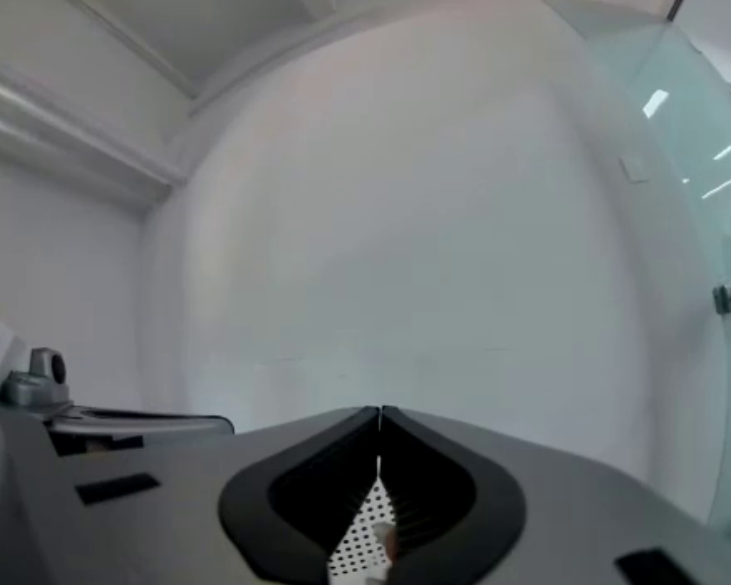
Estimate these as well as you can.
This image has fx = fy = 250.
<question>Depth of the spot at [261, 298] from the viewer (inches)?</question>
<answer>34.2 in.</answer>
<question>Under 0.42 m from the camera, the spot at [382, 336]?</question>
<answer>No.</answer>
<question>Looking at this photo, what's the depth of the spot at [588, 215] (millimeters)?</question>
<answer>542 mm.</answer>
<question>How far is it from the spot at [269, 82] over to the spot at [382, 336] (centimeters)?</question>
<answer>140.7 cm.</answer>
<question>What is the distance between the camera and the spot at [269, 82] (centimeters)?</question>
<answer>106.3 cm.</answer>
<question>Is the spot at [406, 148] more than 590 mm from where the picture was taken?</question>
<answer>Yes.</answer>
